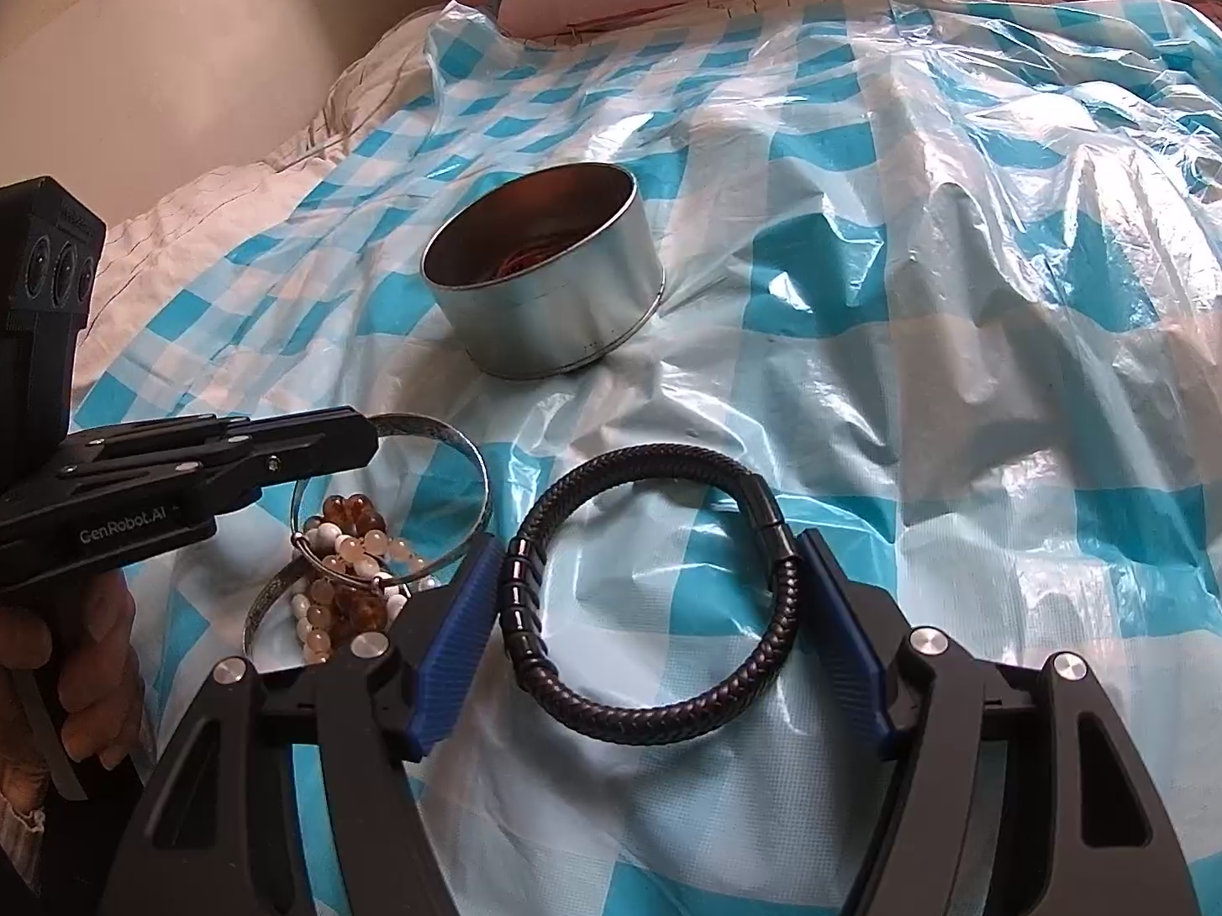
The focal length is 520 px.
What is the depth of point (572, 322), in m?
0.189
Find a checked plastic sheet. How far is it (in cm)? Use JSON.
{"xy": [982, 355], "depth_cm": 13.0}
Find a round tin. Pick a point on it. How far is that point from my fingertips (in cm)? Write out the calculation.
Where the fingertips would meet: at (653, 556), depth ≈ 12.9 cm
Round tin: at (554, 321), depth ≈ 18.7 cm
Ahead = object depth - fingertip depth = 18.7 - 12.9 = 5.8 cm
Right of the fingertips ≈ -3.6 cm
Down from the fingertips ≈ -7.1 cm
Total distance = sqrt(ahead^2 + right^2 + down^2) = sqrt(5.8^2 + (-3.6)^2 + (-7.1)^2) = 9.8 cm
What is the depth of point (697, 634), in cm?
10.7
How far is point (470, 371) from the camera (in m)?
0.219
